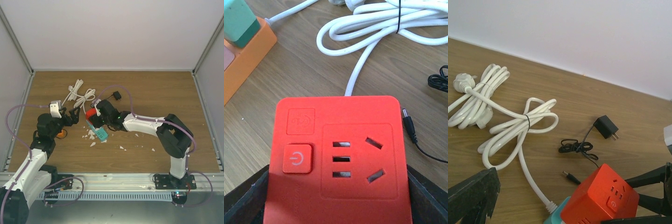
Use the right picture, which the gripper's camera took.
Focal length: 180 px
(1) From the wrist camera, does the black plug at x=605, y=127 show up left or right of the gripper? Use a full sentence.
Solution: With the gripper as reference, the black plug at x=605, y=127 sits to the right.
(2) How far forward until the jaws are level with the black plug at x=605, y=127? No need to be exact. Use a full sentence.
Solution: The black plug at x=605, y=127 lies ahead of the gripper tips, along the gripper axis, by 0.30 m.
